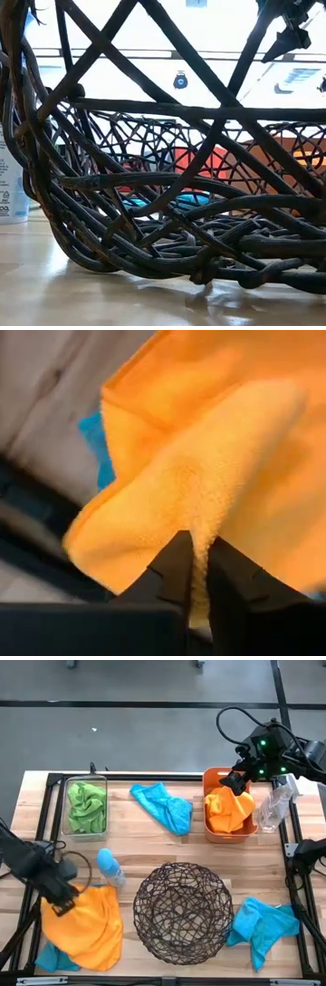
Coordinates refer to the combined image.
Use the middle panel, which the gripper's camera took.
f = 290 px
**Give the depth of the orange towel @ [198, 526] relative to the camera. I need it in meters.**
Roughly 0.099m.

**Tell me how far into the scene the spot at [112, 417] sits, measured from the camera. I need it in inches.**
Roughly 7.1in.

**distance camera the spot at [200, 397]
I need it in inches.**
Roughly 7.2in.

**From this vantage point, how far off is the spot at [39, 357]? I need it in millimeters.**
Roughly 197mm.

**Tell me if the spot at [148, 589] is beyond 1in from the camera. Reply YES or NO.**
YES.

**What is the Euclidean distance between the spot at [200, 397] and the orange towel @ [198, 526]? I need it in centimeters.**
Roughly 11.0cm.

